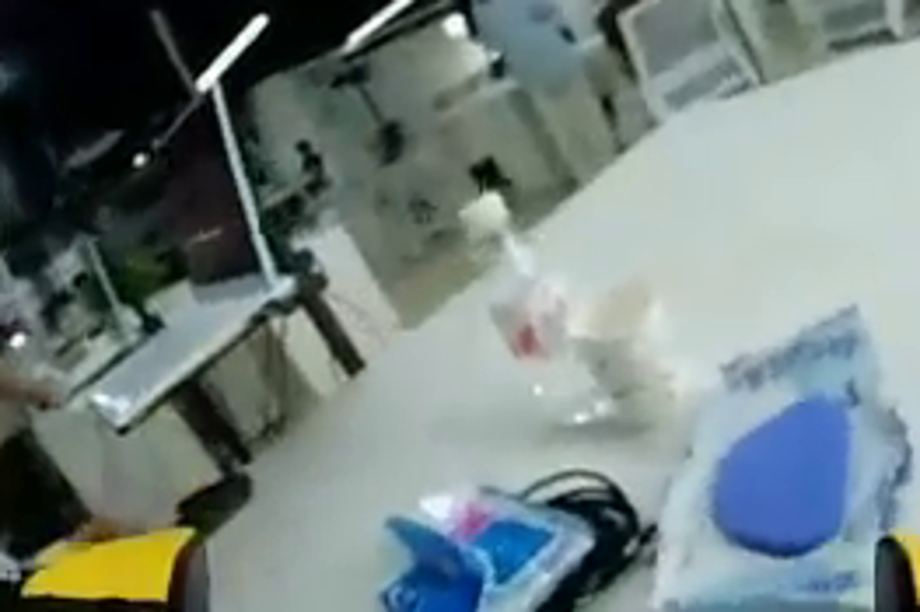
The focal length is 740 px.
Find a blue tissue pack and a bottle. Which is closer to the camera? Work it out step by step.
Blue tissue pack: pixel (781, 498), depth: about 33.6 cm
Bottle: pixel (526, 302), depth: about 50.0 cm
Compare the depths: 33.6 < 50.0
Closer: blue tissue pack
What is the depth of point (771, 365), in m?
0.440
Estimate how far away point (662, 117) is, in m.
3.162
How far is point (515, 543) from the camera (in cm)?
36.5
